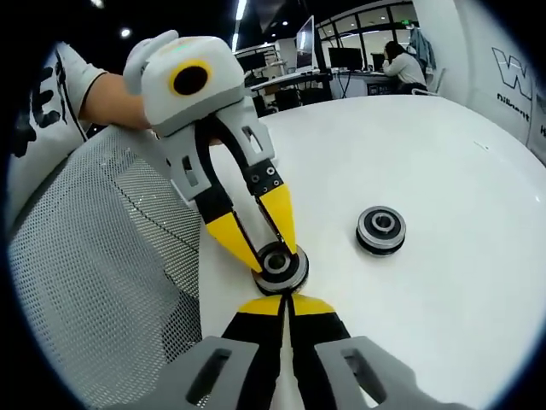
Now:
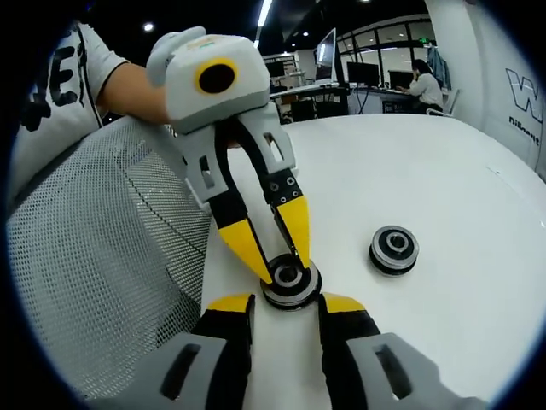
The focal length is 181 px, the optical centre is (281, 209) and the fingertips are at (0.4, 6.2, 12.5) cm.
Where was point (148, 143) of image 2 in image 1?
[134, 150]
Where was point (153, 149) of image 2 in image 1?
[139, 155]
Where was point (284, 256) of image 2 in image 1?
[272, 244]
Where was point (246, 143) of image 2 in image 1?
[226, 139]
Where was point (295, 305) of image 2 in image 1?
[286, 291]
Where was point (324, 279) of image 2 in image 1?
[311, 264]
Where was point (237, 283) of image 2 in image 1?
[230, 275]
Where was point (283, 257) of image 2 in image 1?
[271, 245]
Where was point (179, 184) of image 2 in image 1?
[168, 186]
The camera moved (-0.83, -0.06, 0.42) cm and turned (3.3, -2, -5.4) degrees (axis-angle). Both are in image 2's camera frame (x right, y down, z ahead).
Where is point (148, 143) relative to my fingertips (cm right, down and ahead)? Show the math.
Same point in image 1: (134, 150)
Lens distortion: too large to triangulate
Depth: about 20.0 cm
Right of the camera: about -19.5 cm
Down from the camera: about -9.7 cm
From the fingertips = (right, down, depth) - fingertips = (-19.5, -9.7, 20.0) - (0.4, 6.2, 12.5) = (-19.9, -15.9, 7.5) cm
Between the fingers? no
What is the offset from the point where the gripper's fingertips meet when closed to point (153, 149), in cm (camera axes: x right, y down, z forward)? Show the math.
Same point in image 1: (139, 155)
Lens distortion: too large to triangulate
Depth: about 20.9 cm
Right of the camera: about -18.9 cm
Down from the camera: about -8.9 cm
From the fingertips = (right, down, depth) - fingertips = (-18.9, -8.9, 20.9) - (0.4, 6.2, 12.5) = (-19.3, -15.1, 8.4) cm
Between the fingers? no
